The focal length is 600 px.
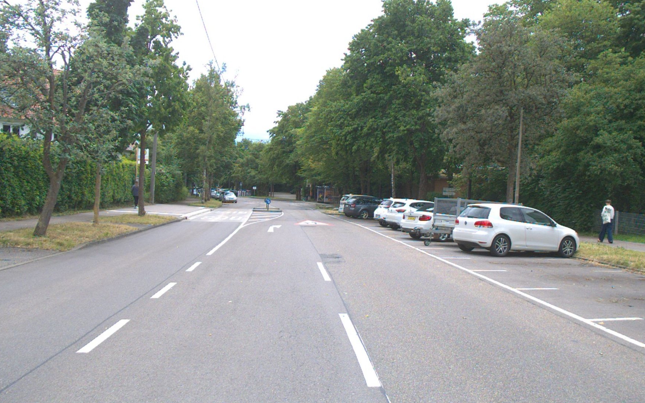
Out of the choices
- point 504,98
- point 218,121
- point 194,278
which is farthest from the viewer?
point 218,121

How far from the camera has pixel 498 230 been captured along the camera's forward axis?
1710 centimetres

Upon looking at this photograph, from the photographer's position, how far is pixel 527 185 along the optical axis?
3438cm

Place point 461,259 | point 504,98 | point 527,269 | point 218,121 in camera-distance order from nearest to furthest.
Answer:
point 527,269 → point 461,259 → point 504,98 → point 218,121

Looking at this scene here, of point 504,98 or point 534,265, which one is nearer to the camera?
point 534,265

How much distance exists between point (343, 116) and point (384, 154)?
7713 mm

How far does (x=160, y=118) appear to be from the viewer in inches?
1108

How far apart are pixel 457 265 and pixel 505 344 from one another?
7821 millimetres

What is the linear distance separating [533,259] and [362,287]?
833 centimetres

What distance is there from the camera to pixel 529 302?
29.9ft

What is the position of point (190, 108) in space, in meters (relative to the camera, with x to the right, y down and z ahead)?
(-6.32, -4.27, 28.61)

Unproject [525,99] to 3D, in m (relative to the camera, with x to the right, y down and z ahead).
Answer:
(8.65, -4.12, 25.26)

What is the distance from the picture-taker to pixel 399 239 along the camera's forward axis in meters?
21.7

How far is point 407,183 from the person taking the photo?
70.7 m

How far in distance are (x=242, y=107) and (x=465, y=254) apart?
194ft

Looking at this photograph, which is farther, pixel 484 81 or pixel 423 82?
pixel 423 82

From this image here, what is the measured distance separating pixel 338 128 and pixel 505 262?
24.8m

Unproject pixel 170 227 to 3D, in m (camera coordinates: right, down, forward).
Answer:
(-6.56, 1.07, 25.80)

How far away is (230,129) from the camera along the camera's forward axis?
60.7 metres

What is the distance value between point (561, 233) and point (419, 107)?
20441mm

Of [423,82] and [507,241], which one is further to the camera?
[423,82]

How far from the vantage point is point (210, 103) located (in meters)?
54.9

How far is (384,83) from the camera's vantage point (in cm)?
3833
